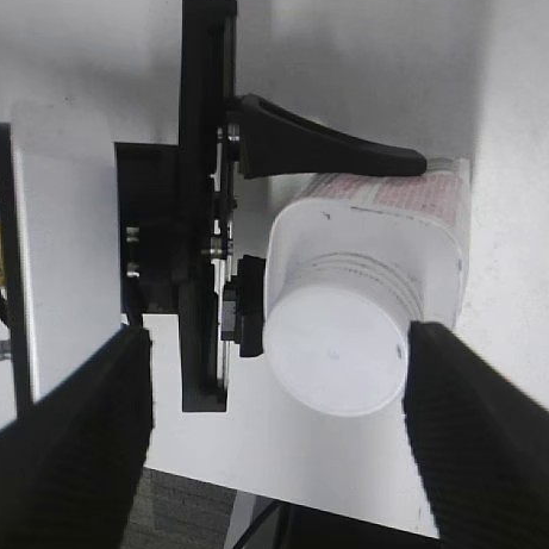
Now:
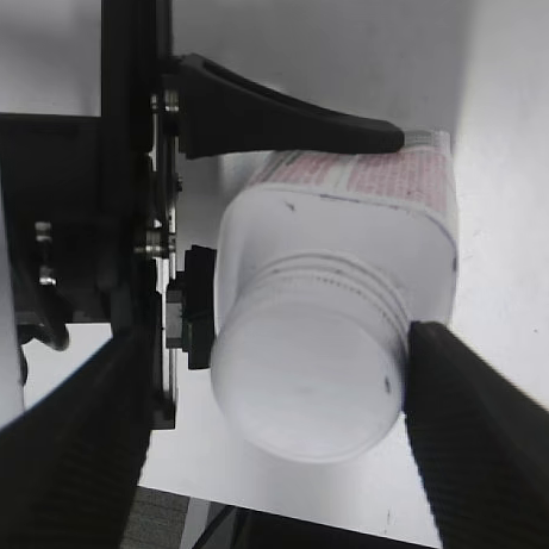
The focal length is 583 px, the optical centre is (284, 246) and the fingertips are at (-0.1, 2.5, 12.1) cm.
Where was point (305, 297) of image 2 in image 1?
[336, 280]
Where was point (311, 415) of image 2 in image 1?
[340, 372]
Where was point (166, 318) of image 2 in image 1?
[221, 314]
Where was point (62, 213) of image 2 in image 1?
[145, 220]
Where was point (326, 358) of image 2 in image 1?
[351, 329]
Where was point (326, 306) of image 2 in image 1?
[352, 288]
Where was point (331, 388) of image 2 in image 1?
[355, 353]
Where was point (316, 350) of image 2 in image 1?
[343, 322]
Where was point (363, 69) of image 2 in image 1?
[393, 105]
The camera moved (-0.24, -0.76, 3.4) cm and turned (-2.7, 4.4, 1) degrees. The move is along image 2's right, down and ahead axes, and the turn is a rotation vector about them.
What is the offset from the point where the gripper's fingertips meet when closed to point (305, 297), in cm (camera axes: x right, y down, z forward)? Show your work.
Match in image 1: (336, 280)
Lens distortion: small
Without the rotation = (336, 280) rotated by (2.7, -4.4, -1) degrees = (291, 252)
Disparity in y = 252 - 297 = -45 px
Pixels from centre = 252 - 246 = 6 px
Depth = (focal length · move down - pixels from centre · move ahead) / disparity = (583 · (-0.76) - 6 · 3.4) / (-45) = (-443.08 - 20.4) / (-45) = -463.48 / (-45) = 10.3 cm
Right of the camera = (x - centre x) · depth / focal length = (305 - 284) · 10.3 / 583 = 0.4 cm
Down from the camera = (y - centre y) · depth / focal length = (297 - 246) · 10.3 / 583 = 0.9 cm
From the fingertips = (right, down, depth) - fingertips = (0.4, 0.9, 10.3) - (-0.1, 2.5, 12.1) = (0.5, -1.6, -1.8) cm
Between the fingers? no
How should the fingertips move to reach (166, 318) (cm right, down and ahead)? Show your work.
Match in image 1: (221, 314)
Lens distortion: small
Without the rotation = (221, 314) rotated by (2.7, -4.4, -1) degrees = (177, 288)
Disparity in y = 288 - 318 = -30 px
Pixels from centre = 288 - 246 = 42 px
Depth = (focal length · move down - pixels from centre · move ahead) / disparity = (583 · (-0.76) - 42 · 3.4) / (-30) = (-443.08 - 142.8) / (-30) = -585.88 / (-30) = 19.5 cm
Right of the camera = (x - centre x) · depth / focal length = (166 - 284) · 19.5 / 583 = -3.9 cm
Down from the camera = (y - centre y) · depth / focal length = (318 - 246) · 19.5 / 583 = 2.4 cm
From the fingertips = (right, down, depth) - fingertips = (-3.9, 2.4, 19.5) - (-0.1, 2.5, 12.1) = (-3.8, -0.1, 7.4) cm
Between the fingers? no
